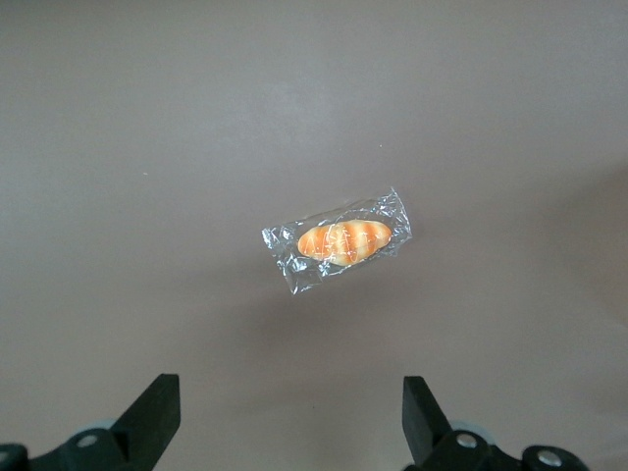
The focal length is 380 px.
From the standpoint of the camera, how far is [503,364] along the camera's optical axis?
2.035 ft

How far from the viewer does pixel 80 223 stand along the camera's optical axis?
543mm

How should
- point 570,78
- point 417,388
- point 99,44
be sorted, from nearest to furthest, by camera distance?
1. point 417,388
2. point 99,44
3. point 570,78

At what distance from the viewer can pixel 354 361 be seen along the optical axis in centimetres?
60.7

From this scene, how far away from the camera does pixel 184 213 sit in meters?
0.547

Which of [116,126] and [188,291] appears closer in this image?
[116,126]

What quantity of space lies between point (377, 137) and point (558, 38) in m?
0.279

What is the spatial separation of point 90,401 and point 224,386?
21.4cm

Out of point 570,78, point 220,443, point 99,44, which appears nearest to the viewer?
point 99,44

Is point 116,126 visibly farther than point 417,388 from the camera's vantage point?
Yes

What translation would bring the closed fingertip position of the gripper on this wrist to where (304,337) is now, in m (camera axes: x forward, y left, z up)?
(0.432, 0.007, -0.098)

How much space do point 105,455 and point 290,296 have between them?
19.04 inches

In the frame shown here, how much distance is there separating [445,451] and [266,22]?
1.759 feet

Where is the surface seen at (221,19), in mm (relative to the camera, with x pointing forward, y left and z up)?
(495, 125, 290)

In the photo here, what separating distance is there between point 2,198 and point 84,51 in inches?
9.26

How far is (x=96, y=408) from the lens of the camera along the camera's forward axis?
608 millimetres

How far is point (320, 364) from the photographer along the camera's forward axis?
60.6 cm

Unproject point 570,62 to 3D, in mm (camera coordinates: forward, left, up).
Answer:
(524, -351, 247)

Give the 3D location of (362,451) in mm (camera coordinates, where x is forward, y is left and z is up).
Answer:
(644, -78, -359)

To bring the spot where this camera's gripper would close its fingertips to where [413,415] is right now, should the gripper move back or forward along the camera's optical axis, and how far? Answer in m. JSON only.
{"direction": "back", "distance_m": 0.033}

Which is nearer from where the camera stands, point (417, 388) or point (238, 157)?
point (417, 388)

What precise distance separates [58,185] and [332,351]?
18.41 inches

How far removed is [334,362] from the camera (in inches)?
23.87

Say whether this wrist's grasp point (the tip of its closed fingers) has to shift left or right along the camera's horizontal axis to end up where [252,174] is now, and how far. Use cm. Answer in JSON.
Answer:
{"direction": "left", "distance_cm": 7.9}

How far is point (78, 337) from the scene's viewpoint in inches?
22.83

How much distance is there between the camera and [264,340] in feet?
1.948

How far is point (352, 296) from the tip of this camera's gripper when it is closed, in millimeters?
428
